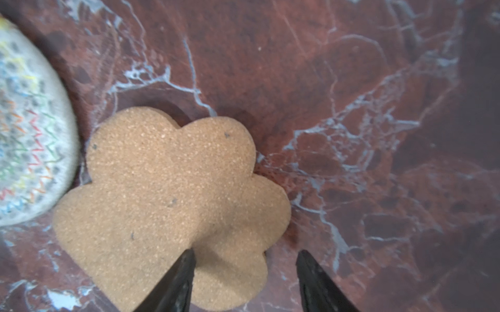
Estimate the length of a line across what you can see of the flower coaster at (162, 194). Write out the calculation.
Physical span ≈ 12.0 cm
Edges: (60, 200), (286, 228)
Apparent span = √((286 − 60)² + (228 − 200)²) = 228 px
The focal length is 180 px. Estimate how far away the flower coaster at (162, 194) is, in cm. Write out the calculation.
Distance = focal length × physical span ÷ apparent span = 180 × 12.0 ÷ 228 = 9.5 cm
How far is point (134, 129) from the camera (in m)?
0.083
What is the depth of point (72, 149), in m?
0.087
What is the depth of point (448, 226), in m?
0.096
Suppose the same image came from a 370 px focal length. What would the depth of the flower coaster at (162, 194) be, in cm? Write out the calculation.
Distance = focal length × physical span ÷ apparent span = 370 × 12.0 ÷ 228 = 19.5 cm
